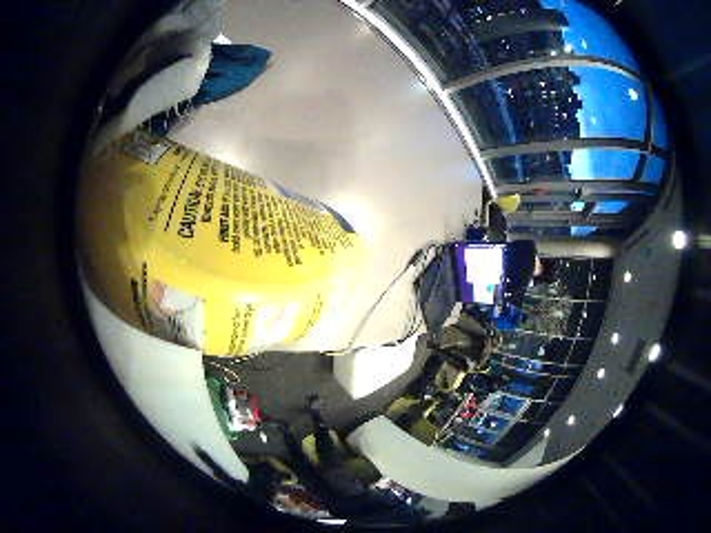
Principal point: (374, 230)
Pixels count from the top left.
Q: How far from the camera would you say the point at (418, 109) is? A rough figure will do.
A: Roughly 57cm.
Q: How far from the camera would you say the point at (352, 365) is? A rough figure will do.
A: Roughly 81cm.
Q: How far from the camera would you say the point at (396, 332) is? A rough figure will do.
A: Roughly 47cm.
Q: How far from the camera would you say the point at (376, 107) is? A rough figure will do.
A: Roughly 42cm.
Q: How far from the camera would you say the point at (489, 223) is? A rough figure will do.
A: Roughly 202cm.
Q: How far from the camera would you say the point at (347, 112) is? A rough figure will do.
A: Roughly 35cm.
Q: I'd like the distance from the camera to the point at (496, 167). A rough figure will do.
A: Roughly 263cm.
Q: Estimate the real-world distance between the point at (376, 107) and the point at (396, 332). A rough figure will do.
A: Roughly 68cm.
